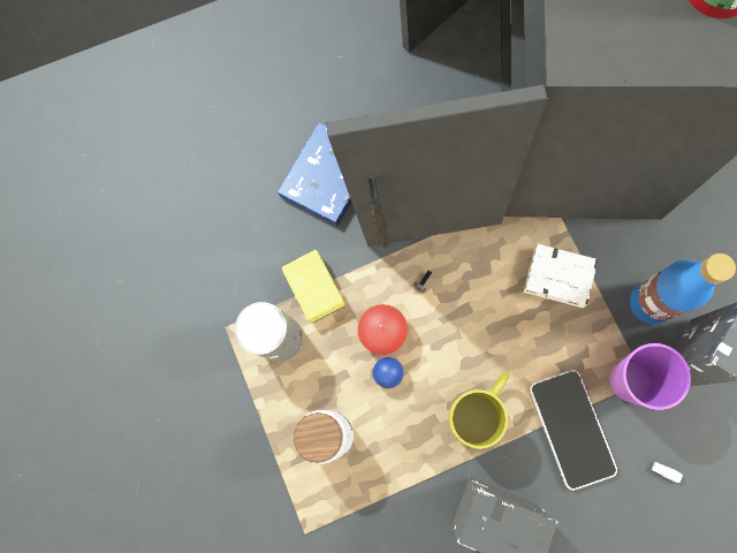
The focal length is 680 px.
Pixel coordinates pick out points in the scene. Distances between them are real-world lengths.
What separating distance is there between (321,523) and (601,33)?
2.262ft

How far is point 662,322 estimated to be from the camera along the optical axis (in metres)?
0.925

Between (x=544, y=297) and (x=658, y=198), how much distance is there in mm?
200

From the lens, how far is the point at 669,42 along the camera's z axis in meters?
0.591

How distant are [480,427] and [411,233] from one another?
284 millimetres

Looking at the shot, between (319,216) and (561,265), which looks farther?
(319,216)

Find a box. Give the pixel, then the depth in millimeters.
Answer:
(560, 275), 927 millimeters

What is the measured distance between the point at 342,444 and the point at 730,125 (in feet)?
1.830

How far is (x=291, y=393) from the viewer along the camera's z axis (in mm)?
955

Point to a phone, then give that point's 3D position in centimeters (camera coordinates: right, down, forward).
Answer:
(572,430), at (27.5, 20.6, 90.3)

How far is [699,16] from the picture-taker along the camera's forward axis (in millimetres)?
594

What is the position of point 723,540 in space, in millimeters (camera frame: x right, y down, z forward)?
(462, 343, 869)

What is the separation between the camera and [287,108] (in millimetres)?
1047

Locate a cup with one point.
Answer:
(652, 377)

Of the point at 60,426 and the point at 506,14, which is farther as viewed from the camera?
the point at 506,14

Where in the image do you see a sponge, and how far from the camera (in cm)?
[313,287], 94.5 cm

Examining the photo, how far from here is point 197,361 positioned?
3.213 ft

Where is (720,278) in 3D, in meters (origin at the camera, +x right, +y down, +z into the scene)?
(0.374, 0.002, 0.711)

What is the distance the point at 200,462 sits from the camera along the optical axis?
95.0 cm

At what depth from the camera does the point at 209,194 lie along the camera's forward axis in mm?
1030
